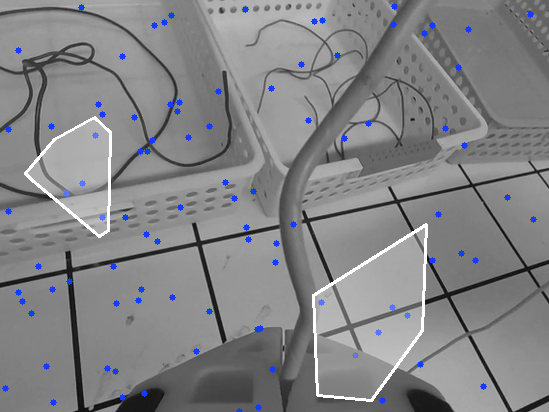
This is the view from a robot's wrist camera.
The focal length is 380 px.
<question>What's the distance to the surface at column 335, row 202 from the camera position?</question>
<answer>approximately 36.7 cm</answer>
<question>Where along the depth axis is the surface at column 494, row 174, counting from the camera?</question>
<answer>approximately 42.8 cm</answer>
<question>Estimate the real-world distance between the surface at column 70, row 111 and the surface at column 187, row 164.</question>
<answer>approximately 12.6 cm</answer>
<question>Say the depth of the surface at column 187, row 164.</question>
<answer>approximately 35.2 cm</answer>
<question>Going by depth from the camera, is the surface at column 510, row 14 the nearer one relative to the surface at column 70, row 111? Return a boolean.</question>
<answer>false</answer>
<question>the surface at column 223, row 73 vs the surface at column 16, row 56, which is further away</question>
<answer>the surface at column 16, row 56</answer>
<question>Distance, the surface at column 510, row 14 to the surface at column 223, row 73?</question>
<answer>approximately 53.9 cm</answer>
